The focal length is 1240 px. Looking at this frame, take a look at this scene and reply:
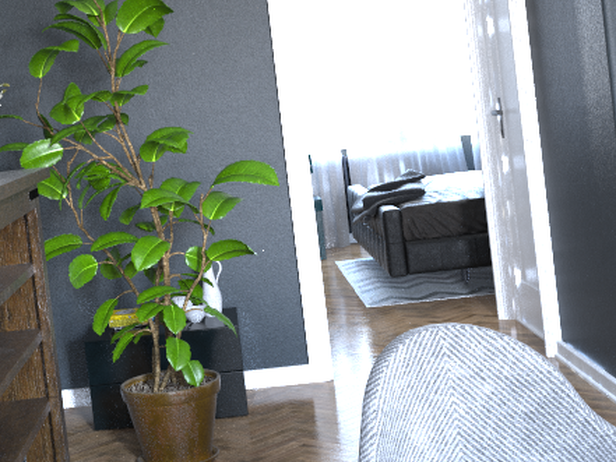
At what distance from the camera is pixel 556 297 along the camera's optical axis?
19.0 ft

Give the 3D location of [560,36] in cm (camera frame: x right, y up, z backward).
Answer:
(102, 79, -516)

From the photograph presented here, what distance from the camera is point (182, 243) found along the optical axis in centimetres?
569

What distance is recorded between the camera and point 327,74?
10.2 metres

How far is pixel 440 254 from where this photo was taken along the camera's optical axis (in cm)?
753

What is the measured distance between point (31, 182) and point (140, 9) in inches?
35.0

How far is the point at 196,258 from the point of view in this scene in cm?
469

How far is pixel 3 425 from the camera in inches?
156

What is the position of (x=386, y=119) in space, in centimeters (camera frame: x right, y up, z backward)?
(63, 91, -1023)

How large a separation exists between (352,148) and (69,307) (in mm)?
4923

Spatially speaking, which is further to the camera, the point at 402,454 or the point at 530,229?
the point at 530,229

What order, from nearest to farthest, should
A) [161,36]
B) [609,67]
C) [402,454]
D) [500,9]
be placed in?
[402,454]
[609,67]
[161,36]
[500,9]

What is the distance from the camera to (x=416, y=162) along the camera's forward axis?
10.3 meters

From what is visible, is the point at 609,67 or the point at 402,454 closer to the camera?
the point at 402,454

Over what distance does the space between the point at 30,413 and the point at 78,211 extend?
1.70 m

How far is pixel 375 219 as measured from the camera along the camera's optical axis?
25.9 ft

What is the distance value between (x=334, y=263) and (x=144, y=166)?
13.1 ft

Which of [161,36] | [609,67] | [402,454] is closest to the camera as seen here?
[402,454]

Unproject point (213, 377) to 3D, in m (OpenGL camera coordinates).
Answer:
(-0.36, -0.56, -4.75)

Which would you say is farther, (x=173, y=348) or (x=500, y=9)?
(x=500, y=9)

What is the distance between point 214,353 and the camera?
17.1 feet

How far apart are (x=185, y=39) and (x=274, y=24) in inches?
16.2

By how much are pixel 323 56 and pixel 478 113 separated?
3.64 m
